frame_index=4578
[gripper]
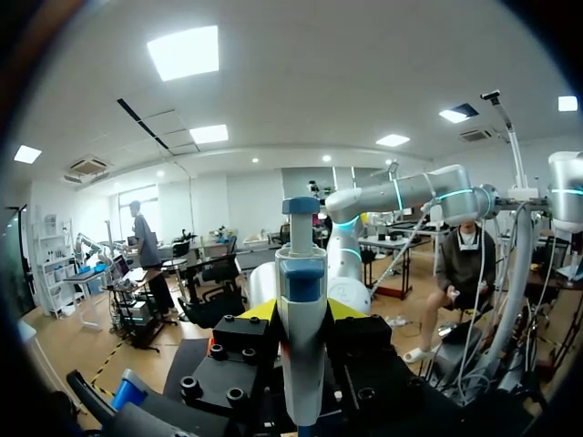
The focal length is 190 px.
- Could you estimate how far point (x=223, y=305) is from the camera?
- 1.41 m
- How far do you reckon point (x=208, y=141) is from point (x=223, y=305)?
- 2.66 m
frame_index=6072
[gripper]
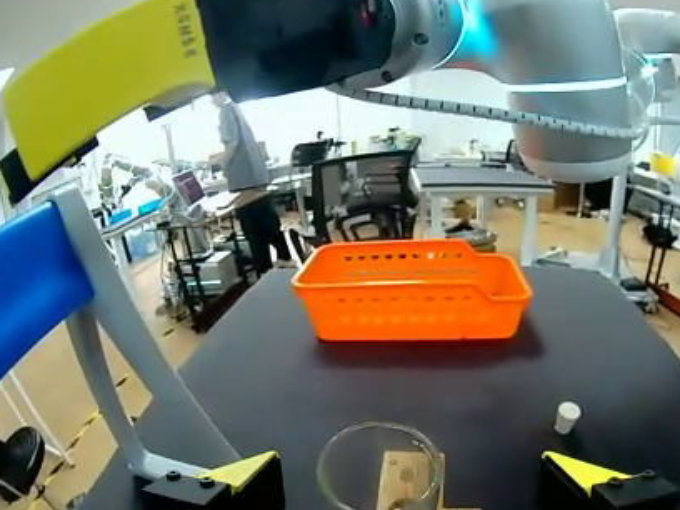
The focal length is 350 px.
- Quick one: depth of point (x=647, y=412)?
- 0.24 m
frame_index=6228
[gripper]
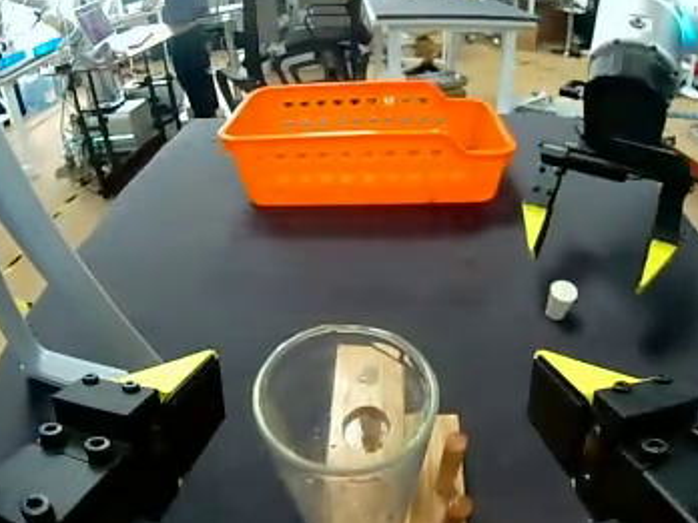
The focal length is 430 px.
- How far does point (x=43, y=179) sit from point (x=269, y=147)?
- 2.74 m
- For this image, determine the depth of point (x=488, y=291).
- 0.34 m
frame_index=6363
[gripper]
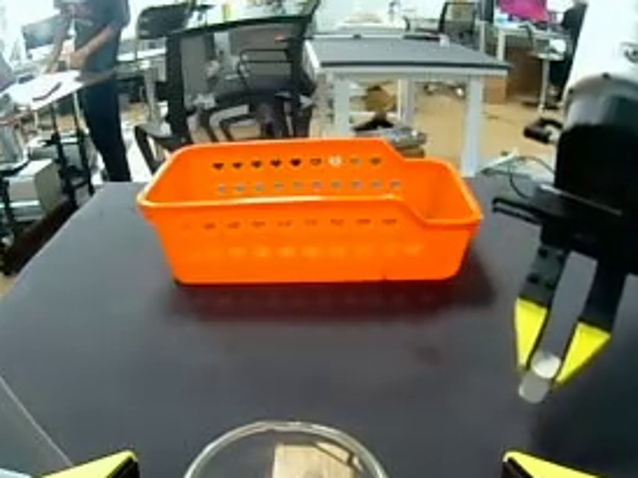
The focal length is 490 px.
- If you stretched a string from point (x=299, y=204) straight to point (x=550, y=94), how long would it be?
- 4.52 m
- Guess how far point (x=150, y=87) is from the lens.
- 2.25 m
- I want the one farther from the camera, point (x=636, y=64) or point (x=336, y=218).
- Point (x=336, y=218)
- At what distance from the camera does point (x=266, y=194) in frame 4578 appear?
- 5.20 m
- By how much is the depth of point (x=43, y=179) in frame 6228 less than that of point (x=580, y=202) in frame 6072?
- 1.46 m
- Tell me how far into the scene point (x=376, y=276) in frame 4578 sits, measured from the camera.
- 3.13 m
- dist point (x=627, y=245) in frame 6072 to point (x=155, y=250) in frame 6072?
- 5.72 m
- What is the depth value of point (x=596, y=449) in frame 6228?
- 0.07 m
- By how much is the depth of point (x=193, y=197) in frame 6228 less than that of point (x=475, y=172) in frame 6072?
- 1.48 m
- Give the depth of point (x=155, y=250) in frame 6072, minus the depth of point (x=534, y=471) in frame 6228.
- 4.28 m
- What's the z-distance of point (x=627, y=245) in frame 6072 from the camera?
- 2.74 m
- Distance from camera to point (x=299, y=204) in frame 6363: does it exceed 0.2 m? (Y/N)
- Y
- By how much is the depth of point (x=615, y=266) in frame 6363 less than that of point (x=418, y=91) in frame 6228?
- 0.21 m
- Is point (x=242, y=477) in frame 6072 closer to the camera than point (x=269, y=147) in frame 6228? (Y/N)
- Y
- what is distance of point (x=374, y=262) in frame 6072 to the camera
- 0.55 m
